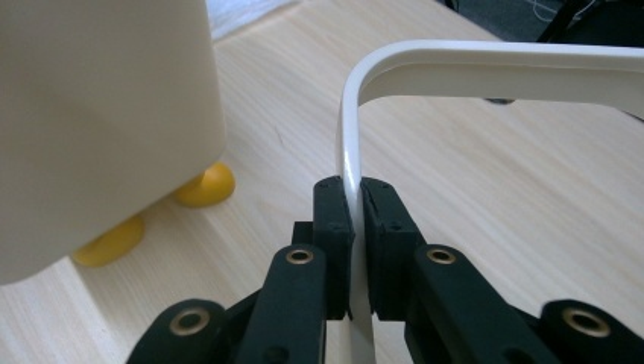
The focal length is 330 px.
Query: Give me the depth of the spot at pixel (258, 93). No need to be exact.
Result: About 0.32 meters.
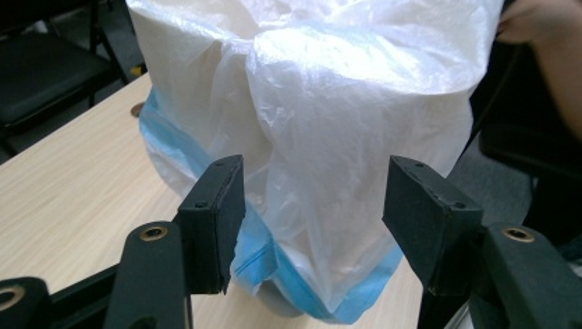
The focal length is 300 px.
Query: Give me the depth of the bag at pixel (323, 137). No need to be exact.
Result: About 0.11 meters.
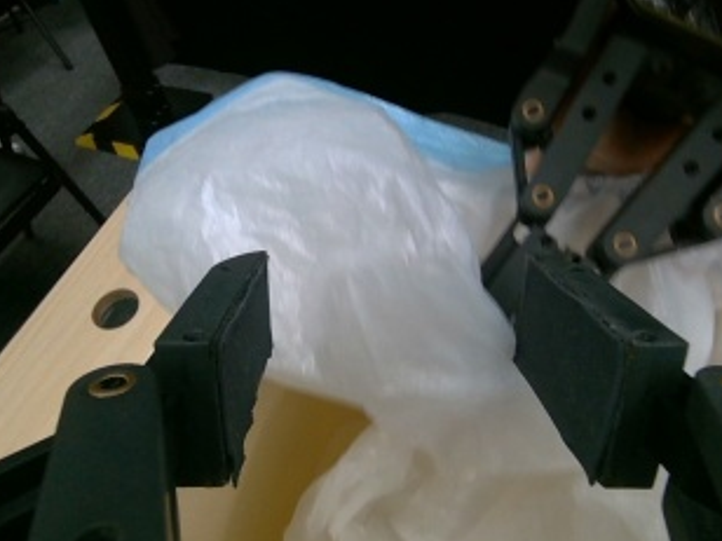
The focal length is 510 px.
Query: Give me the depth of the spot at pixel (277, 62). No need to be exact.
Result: About 1.50 meters.
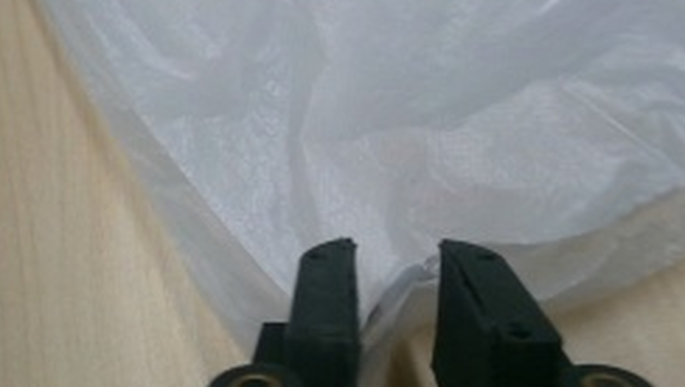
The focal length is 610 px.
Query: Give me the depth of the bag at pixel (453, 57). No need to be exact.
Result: About 0.15 meters.
